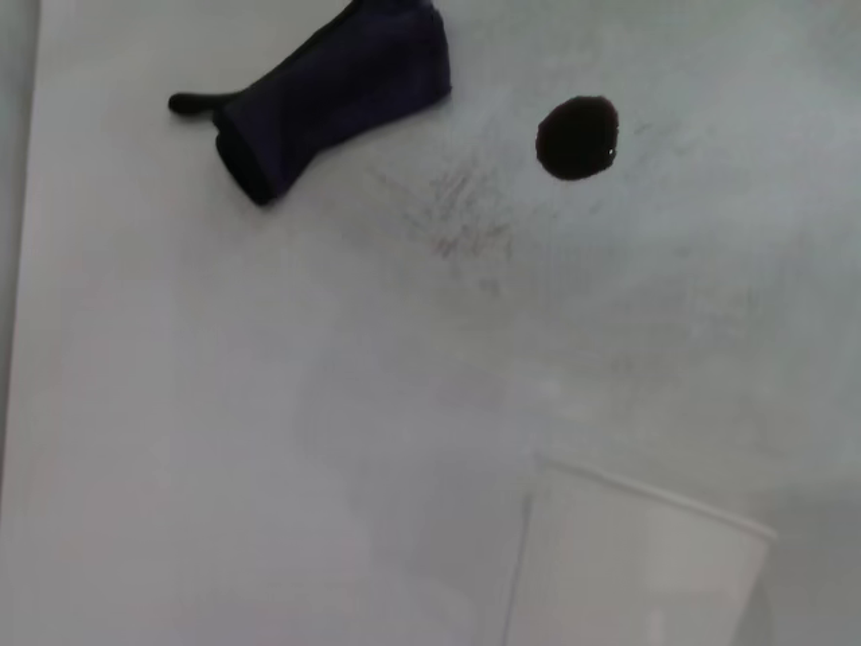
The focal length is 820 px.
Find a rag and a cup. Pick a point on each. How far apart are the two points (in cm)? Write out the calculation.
Rag: at (338, 88), depth ~ 38.3 cm
Cup: at (632, 567), depth ~ 26.9 cm
Offset in the image plane ~ 21.8 cm
Depth offset = 38.3 - 26.9 = 11.4 cm
Straight-line distance = sqrt(offset in the image plane**2 + depth offset**2) = sqrt(21.8**2 + 11.4**2) = 24.6 cm
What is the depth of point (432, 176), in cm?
36.4
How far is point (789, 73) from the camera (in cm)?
31.6
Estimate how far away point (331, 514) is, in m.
0.319
